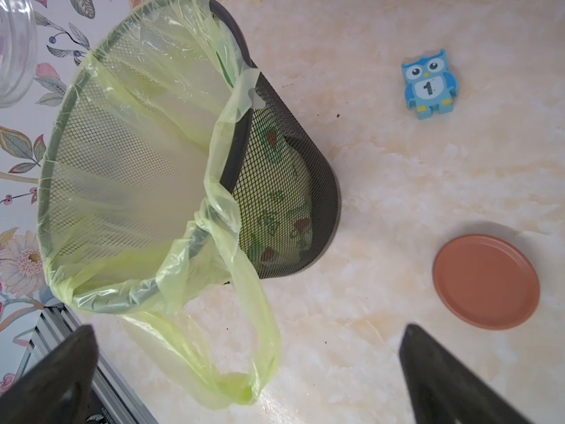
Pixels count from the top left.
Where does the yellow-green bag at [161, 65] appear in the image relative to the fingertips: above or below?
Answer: Above.
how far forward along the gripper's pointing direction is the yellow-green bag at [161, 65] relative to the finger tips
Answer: Around 248mm.
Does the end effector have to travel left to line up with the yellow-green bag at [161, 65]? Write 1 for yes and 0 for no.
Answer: 1
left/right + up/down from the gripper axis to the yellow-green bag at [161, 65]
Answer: Left: 87mm and up: 41mm.
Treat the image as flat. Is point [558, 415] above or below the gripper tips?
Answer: Below.
